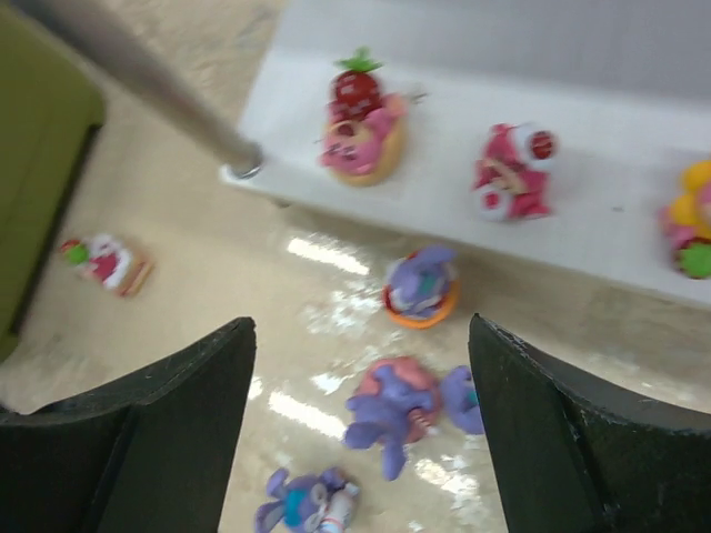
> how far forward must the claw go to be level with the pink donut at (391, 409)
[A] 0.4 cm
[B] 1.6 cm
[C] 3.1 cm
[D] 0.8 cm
[C] 3.1 cm
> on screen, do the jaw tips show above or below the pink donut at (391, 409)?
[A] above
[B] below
[A] above
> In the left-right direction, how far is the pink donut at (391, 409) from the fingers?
right: 1.9 cm
